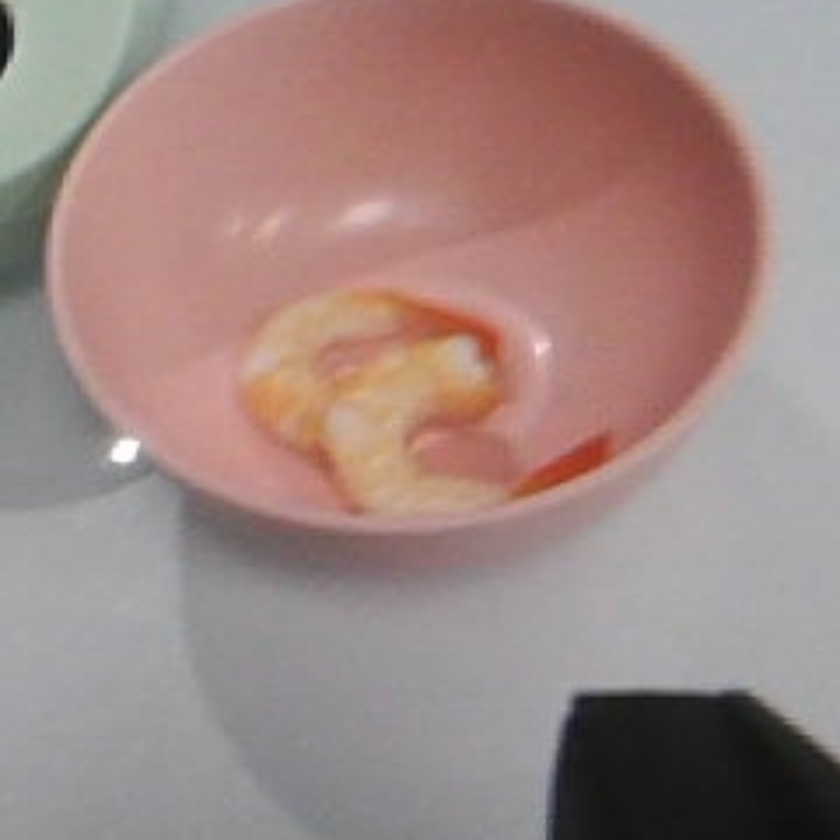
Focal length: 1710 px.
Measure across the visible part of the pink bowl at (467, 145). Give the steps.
Actual size ≈ 13.1 cm
Edges: (47, 259), (764, 259)
Size in the image = 764 − 47 = 717 px
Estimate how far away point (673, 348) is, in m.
0.324
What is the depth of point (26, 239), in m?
0.363
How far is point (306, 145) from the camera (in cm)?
36.4
